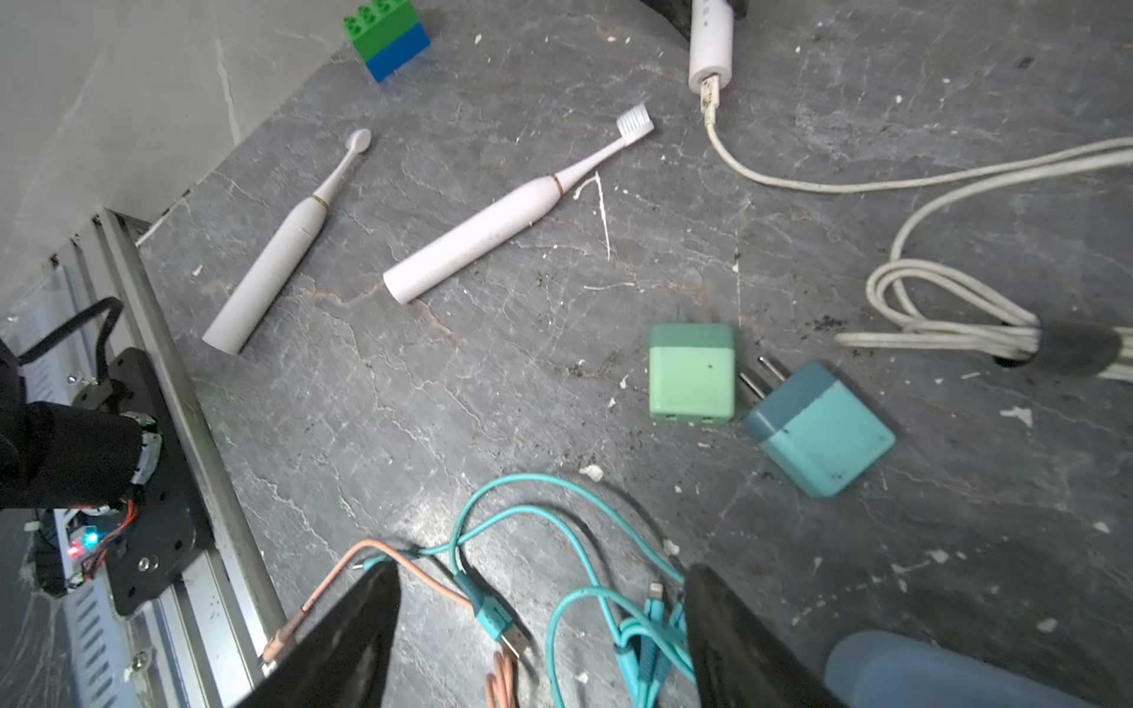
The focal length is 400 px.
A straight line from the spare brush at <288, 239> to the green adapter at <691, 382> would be 32.1 cm long.
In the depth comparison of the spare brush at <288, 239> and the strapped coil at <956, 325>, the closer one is the strapped coil.
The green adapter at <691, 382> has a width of 4.2 cm.
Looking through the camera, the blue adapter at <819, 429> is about 17.6 cm away.
